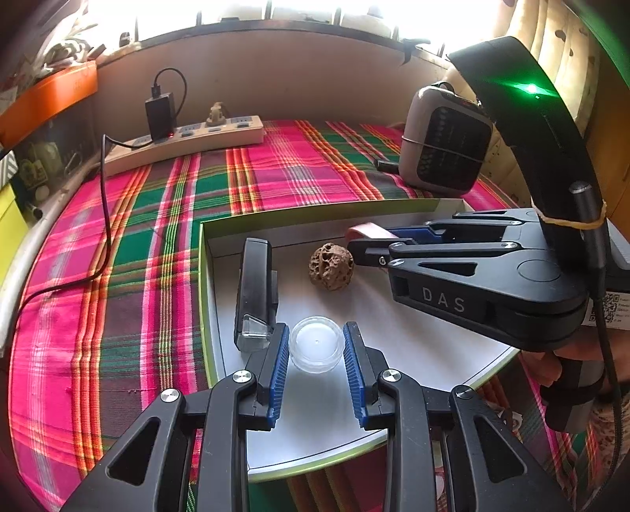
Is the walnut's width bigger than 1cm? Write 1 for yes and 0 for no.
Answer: 1
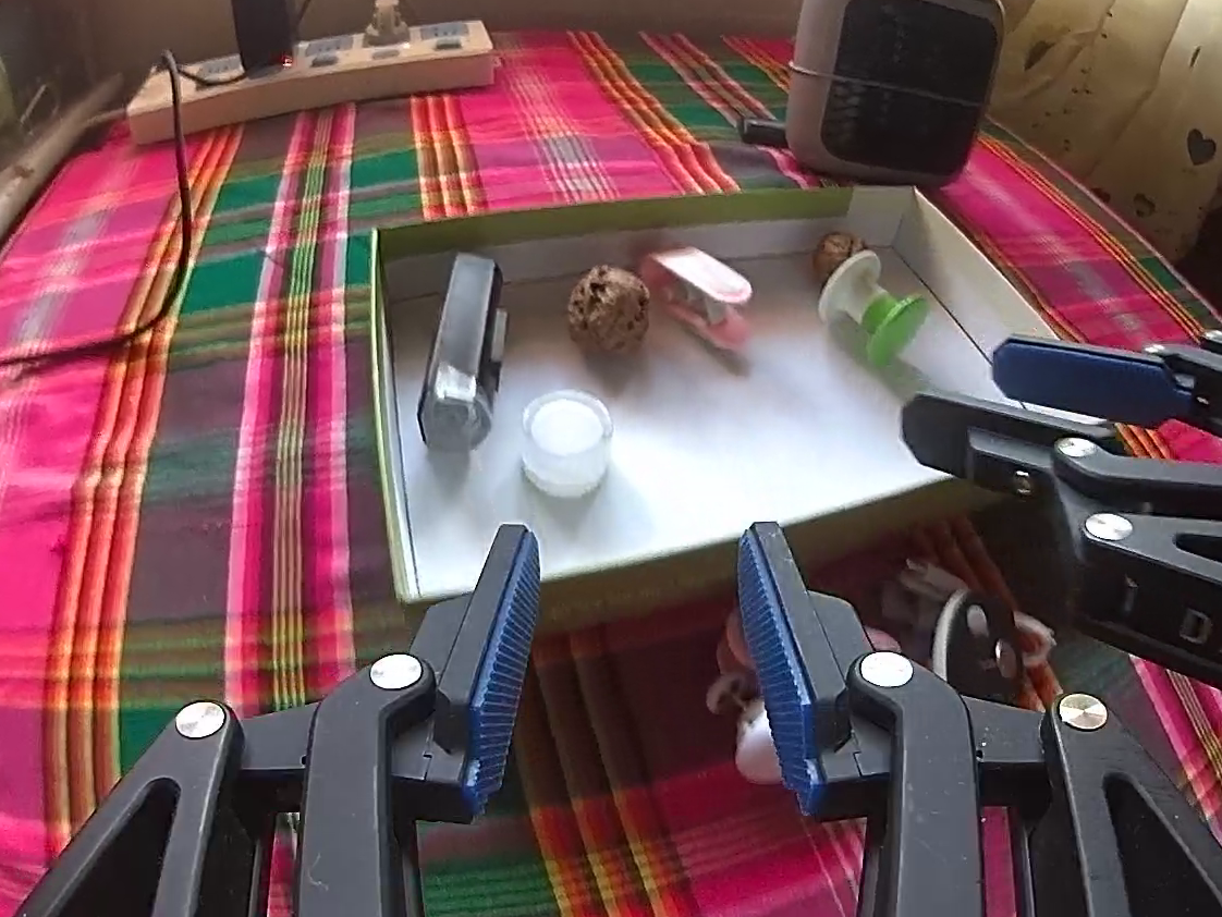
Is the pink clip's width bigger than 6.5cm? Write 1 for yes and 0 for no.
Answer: 0
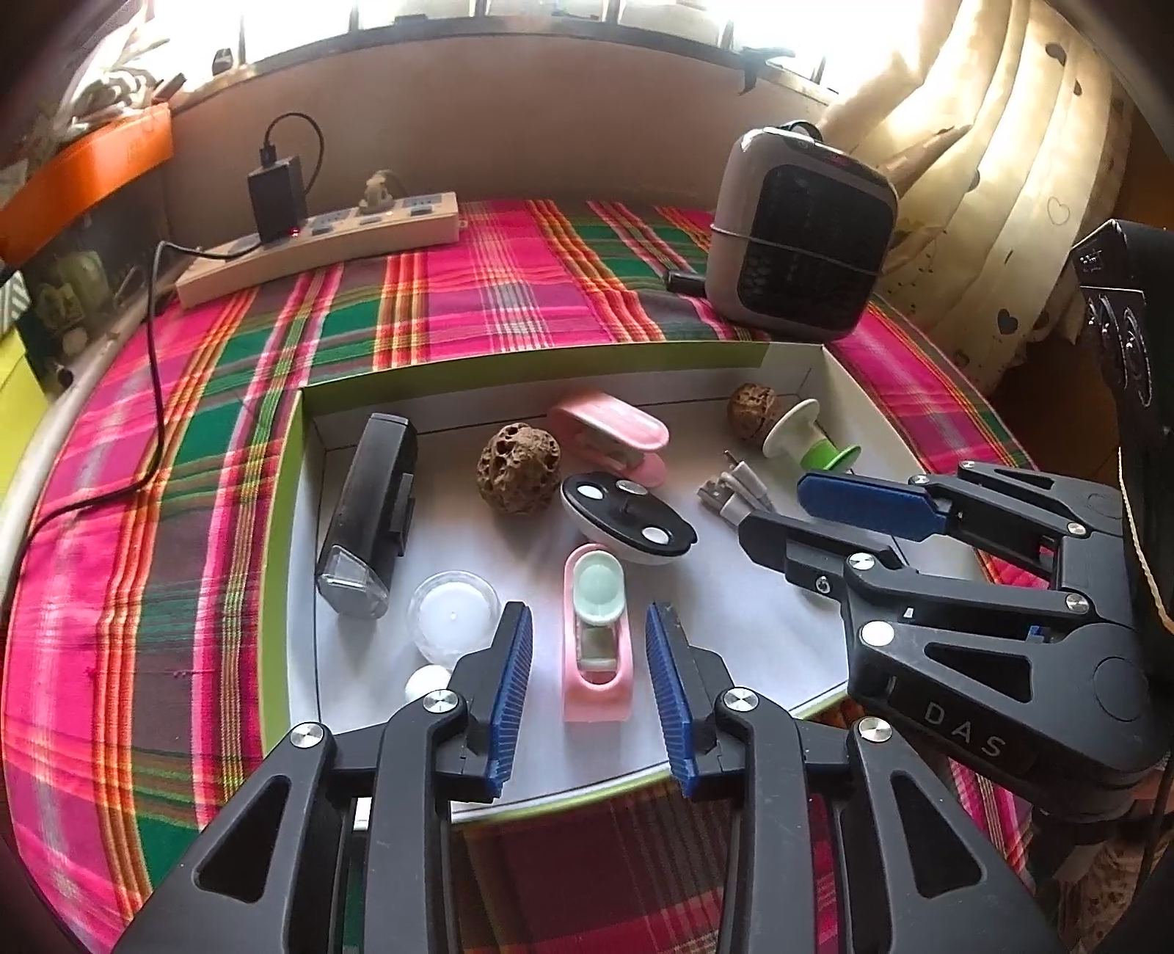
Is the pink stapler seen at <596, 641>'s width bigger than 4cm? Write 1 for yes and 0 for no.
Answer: 0
